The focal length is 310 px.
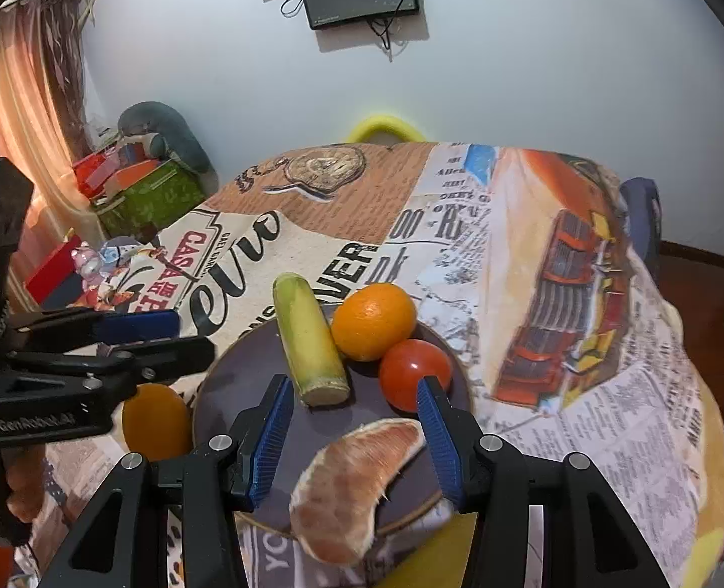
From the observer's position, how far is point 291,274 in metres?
0.25

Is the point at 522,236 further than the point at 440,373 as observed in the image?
Yes

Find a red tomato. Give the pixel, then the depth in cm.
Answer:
(406, 372), 17.9 cm

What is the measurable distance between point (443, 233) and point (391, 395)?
0.20 meters

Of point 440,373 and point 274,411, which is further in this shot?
point 440,373

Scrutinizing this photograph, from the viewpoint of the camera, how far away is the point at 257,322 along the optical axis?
288 mm

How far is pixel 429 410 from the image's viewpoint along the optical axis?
0.10 m

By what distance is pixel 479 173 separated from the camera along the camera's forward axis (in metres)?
0.38

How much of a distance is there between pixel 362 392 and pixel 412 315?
0.217 feet

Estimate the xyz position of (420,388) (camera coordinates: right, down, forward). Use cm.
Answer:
(2.2, 3.5, 11.2)

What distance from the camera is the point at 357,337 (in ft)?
0.66

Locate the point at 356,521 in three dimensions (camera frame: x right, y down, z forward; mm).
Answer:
(-2, 111, 122)

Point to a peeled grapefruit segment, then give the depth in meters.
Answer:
(352, 483), 0.139 meters

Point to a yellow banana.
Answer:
(412, 573)

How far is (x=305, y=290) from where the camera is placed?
24.5 cm

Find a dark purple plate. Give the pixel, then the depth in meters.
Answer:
[242, 372], 0.227 meters

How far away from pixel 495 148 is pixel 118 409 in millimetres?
593

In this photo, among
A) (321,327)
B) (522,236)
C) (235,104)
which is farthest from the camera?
(235,104)

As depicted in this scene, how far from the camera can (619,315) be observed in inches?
8.27

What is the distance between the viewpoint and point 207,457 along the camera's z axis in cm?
6.5

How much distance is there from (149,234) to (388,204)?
1.28 metres
